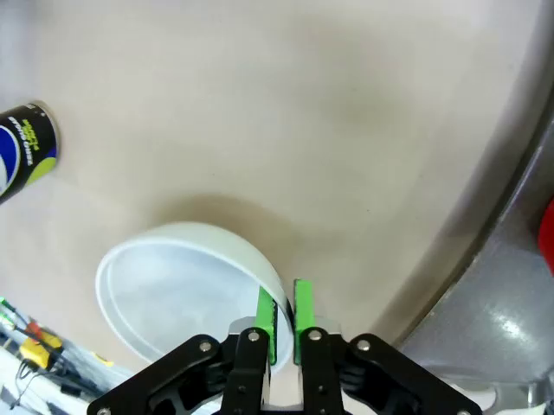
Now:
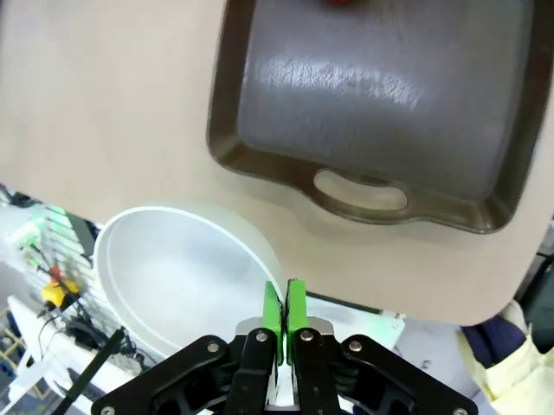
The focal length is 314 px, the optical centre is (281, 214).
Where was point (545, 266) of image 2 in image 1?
hidden
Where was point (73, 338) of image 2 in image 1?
[58, 387]
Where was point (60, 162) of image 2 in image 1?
[71, 304]
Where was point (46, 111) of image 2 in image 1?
[36, 235]
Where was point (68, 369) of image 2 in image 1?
[50, 404]
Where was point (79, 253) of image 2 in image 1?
hidden
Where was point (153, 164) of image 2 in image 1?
hidden
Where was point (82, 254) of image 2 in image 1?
hidden
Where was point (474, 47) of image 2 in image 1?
out of view
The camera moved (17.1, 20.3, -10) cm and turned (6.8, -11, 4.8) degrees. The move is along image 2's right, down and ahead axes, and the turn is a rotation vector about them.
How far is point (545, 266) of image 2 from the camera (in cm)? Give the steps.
In image 1: hidden, so can't triangulate
Depth by eye ≈ 73.8 cm
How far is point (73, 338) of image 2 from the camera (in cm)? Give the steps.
In image 1: (58, 387)
Lens distortion: too large to triangulate
Depth by eye ≈ 72.5 cm
